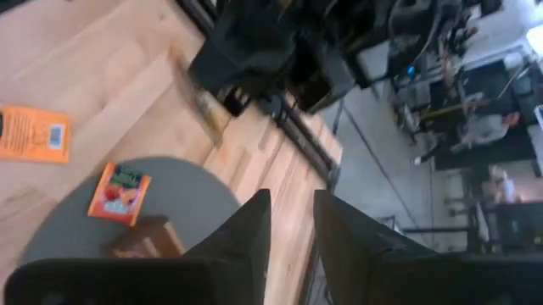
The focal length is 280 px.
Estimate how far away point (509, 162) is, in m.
4.309
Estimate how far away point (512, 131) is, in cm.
409.4
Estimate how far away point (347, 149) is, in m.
3.045
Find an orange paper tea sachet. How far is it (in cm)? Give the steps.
Position in the image: (123, 185)
Endpoints: (110, 220), (129, 168)
Span in pixels = sqrt((129 - 110)^2 + (220 - 168)^2) = 55 px
Physical span: about 7.8 cm
Depth = focal length * physical span / span in pixels = 280 * 7.8 / 55 = 39.7 cm
